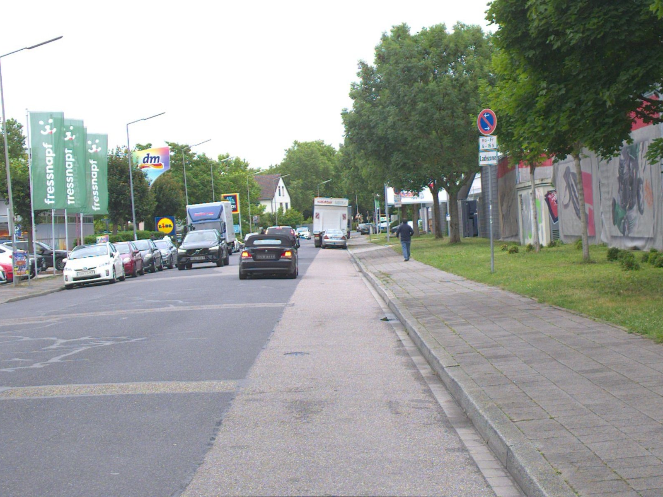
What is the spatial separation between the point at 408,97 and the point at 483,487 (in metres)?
56.7

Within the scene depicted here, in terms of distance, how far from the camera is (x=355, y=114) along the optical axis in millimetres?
65917

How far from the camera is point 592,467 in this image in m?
8.05

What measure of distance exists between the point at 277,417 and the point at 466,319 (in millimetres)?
9349

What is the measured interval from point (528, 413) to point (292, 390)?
3.20 metres

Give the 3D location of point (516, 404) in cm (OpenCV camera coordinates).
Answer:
(141, 118, 1082)

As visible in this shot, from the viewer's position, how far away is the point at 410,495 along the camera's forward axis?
7.90 meters

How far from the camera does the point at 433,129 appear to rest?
6326cm

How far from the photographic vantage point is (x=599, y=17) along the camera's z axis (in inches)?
790

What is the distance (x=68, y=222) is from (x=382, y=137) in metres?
14.6

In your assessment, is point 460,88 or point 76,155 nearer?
point 76,155

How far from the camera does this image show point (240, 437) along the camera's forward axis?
10.2 m

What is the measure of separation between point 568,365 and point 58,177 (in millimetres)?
46760

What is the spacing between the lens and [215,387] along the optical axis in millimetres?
13298

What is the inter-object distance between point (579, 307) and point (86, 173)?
145 ft

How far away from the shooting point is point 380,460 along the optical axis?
9.18 m

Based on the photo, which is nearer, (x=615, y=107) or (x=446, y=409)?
(x=446, y=409)

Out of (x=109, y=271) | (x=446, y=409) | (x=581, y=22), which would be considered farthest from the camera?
(x=109, y=271)

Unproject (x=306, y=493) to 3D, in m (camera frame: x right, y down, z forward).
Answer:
(-0.14, 1.36, 7.95)

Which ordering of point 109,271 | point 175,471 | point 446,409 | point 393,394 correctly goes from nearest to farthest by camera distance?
point 175,471 < point 446,409 < point 393,394 < point 109,271

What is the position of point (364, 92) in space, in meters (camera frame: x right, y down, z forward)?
(1.56, -7.34, 67.42)

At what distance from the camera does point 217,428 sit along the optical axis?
10.4 meters

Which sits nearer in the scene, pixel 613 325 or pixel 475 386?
pixel 475 386
